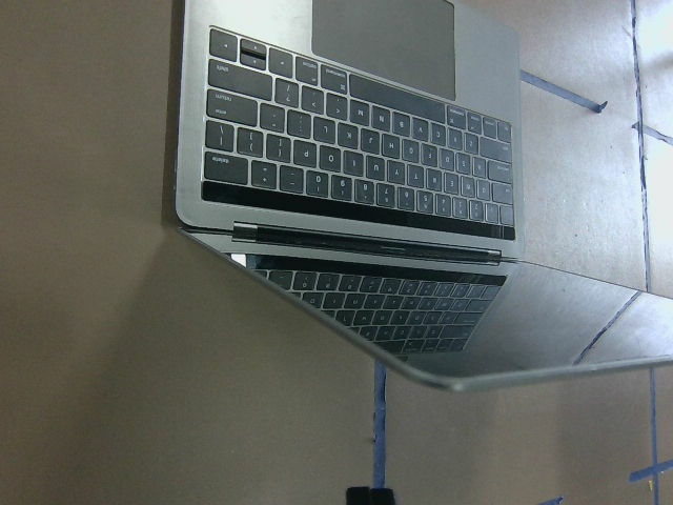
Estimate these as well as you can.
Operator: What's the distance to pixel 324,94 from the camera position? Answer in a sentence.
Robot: The depth is 33.0 cm.
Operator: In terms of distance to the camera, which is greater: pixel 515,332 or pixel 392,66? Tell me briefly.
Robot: Probably pixel 392,66.
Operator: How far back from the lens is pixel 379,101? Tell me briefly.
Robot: Somewhere near 35.5 cm.
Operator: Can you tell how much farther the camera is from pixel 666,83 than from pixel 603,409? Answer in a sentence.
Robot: I'd say 14.6 cm.
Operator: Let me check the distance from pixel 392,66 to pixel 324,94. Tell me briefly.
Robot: 7.0 cm
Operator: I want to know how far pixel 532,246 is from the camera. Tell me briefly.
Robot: Somewhere near 45.5 cm.
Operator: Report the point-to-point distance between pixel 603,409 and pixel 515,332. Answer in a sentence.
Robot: It comes to 41.4 cm.
